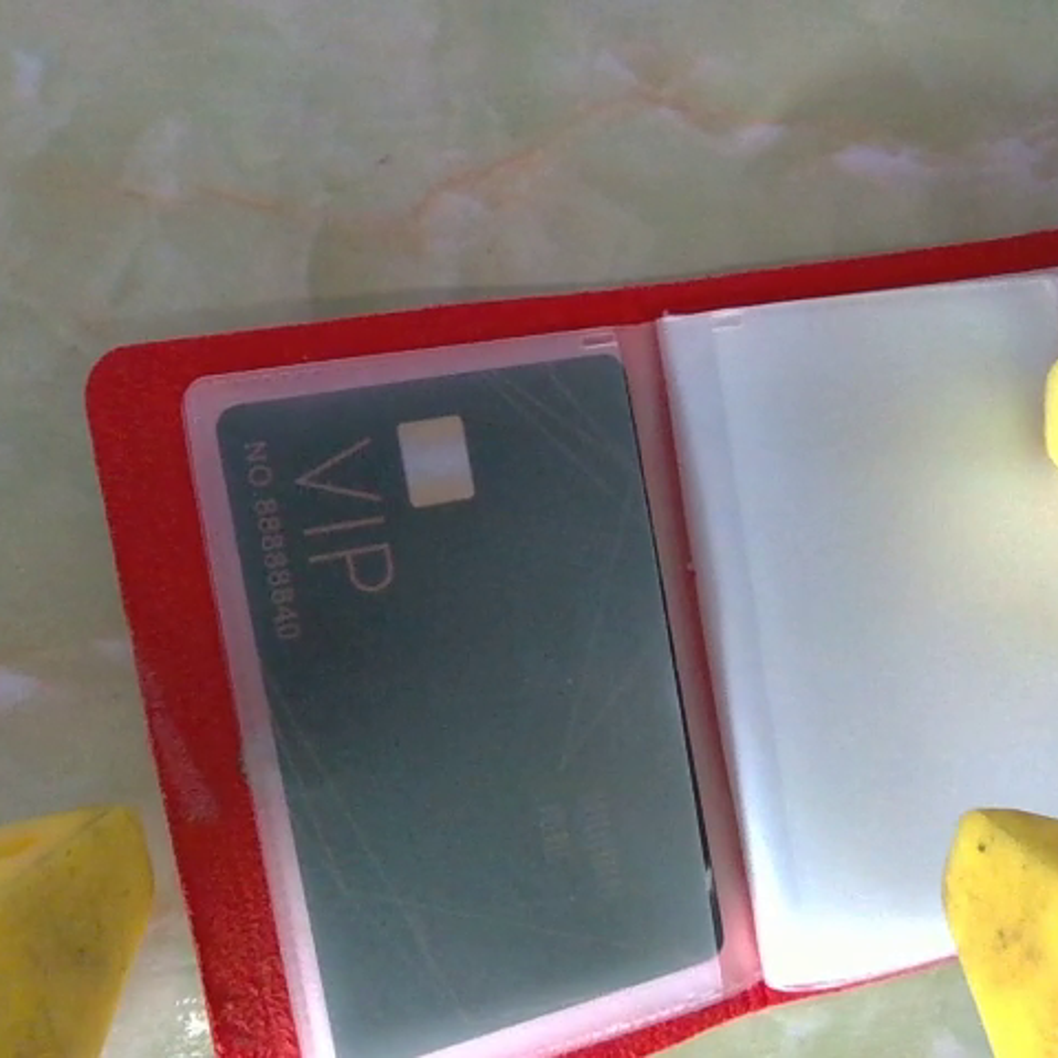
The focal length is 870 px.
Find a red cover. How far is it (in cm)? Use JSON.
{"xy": [142, 380], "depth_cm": 11.0}
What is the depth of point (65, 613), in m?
0.11
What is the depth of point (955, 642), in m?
0.13
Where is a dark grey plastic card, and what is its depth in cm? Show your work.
Pixel: (444, 538)
Edge pixels: (417, 382), (531, 1017)
Size in pixels = sqrt((531 - 417)^2 + (1017 - 382)^2) = 645 px
Actual size: about 8.5 cm
Distance = focal length * actual size / size in pixels = 870 * 8.5 / 645 = 11.5 cm
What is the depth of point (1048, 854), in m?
0.08
